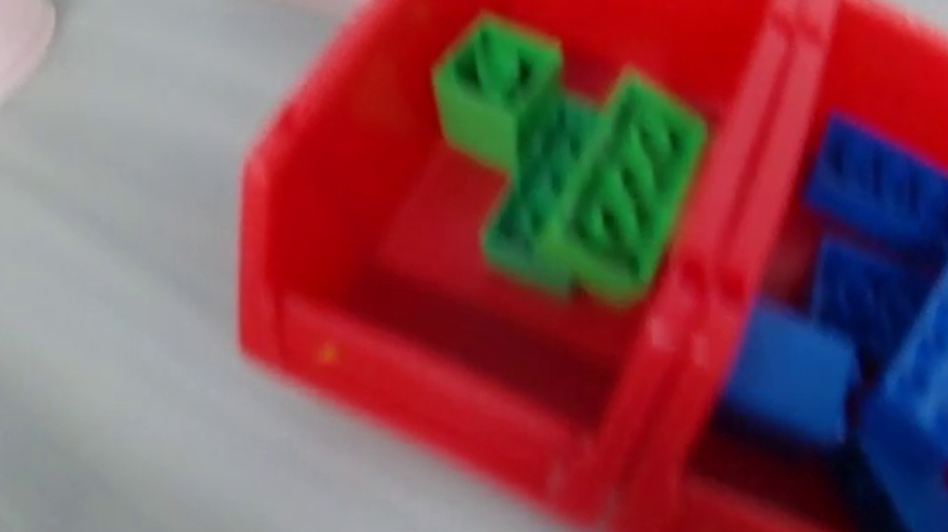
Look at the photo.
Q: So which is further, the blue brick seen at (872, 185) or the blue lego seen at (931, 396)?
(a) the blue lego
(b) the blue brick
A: (b)
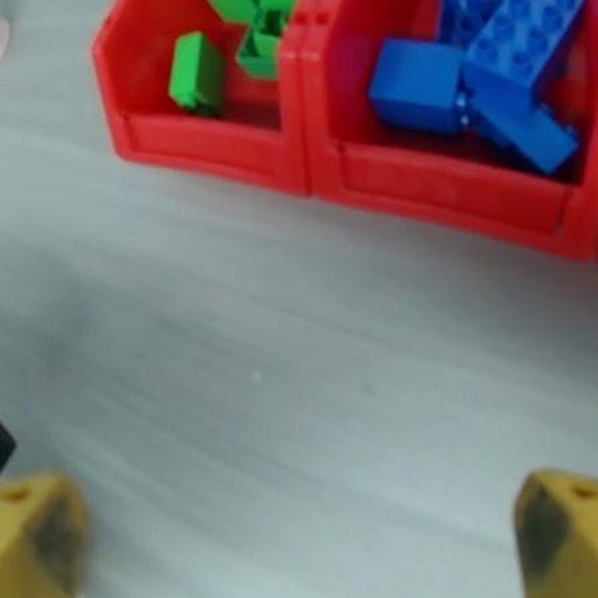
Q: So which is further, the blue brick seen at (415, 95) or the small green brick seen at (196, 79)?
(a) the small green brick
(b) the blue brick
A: (a)
